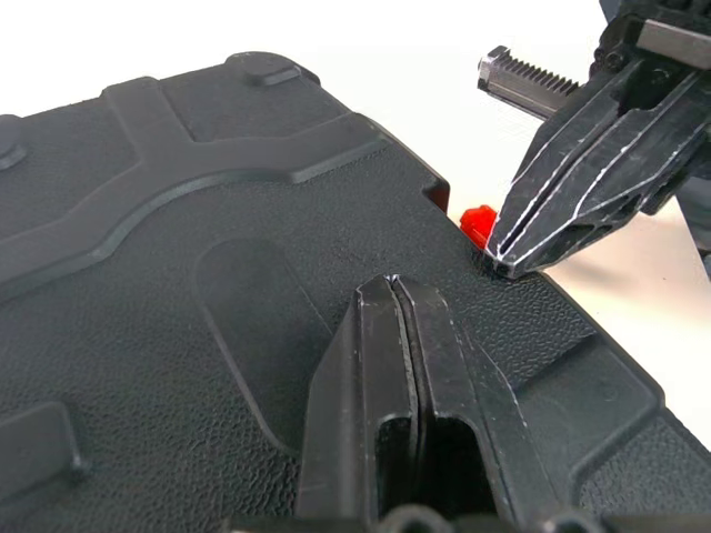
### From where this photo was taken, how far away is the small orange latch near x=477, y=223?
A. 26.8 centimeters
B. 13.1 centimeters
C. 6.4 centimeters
B.

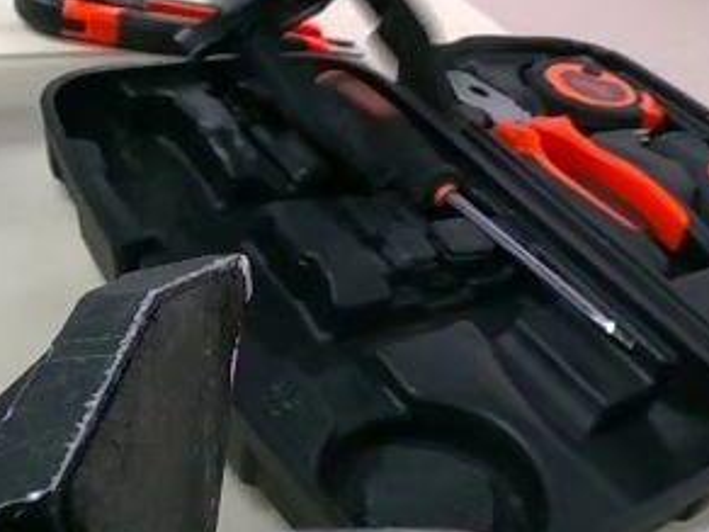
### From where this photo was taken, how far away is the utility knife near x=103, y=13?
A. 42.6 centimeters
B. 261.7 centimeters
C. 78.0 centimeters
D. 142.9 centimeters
A.

